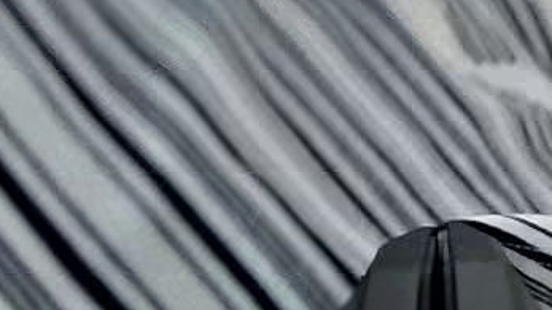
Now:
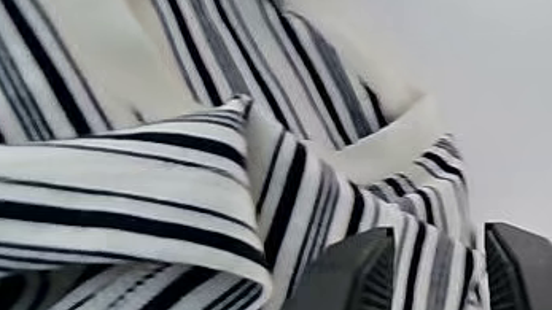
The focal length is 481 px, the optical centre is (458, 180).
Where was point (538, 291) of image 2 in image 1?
on the gripper
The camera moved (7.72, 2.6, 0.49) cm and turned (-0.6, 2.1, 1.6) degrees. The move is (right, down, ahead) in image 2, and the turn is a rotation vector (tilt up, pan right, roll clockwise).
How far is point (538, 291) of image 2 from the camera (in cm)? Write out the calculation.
Same point in image 1: it moves with the camera, so can't triangulate
Estimated depth ≈ 7.2 cm
